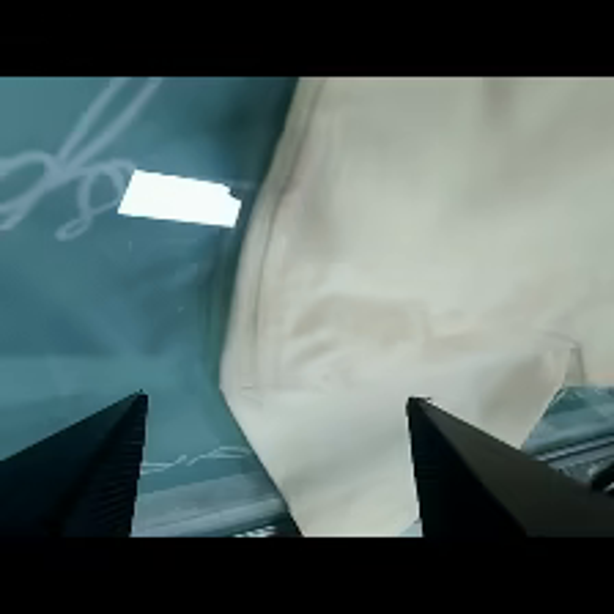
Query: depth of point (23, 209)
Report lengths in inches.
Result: It's roughly 5.8 inches from the lens.
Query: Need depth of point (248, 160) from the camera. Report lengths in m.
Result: It's roughly 0.163 meters from the lens.
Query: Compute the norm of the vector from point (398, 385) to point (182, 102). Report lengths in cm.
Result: Somewhere around 18.1 centimeters.
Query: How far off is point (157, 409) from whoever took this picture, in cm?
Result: It's 22.4 centimeters away.
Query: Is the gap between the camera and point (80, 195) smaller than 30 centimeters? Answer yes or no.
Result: Yes
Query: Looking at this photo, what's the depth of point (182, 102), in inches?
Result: Its depth is about 5.7 inches.
